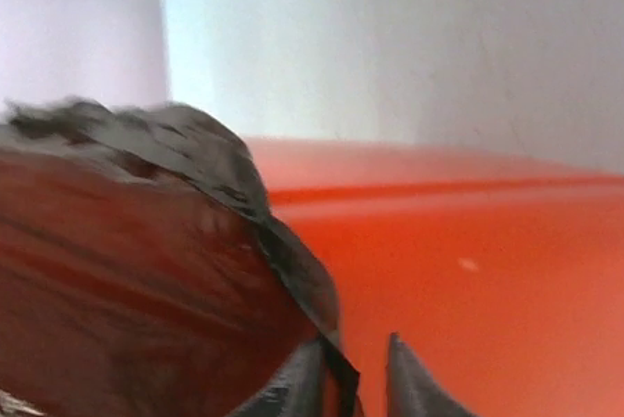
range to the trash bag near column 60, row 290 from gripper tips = 7 centimeters
